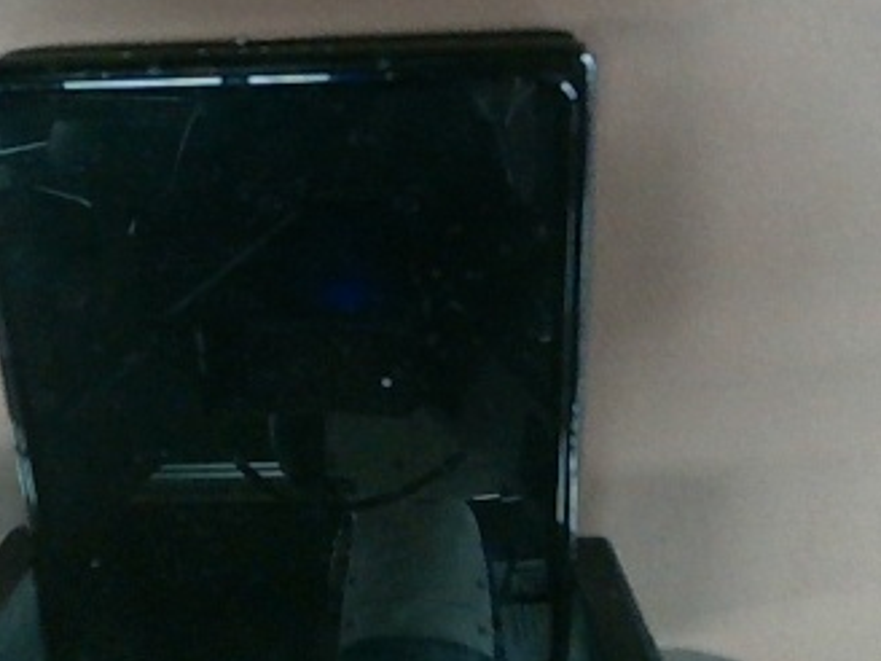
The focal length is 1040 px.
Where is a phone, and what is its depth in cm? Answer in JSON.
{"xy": [283, 267], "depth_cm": 12.0}
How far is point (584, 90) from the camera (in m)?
0.115
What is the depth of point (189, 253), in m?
0.119
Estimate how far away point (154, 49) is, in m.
0.115
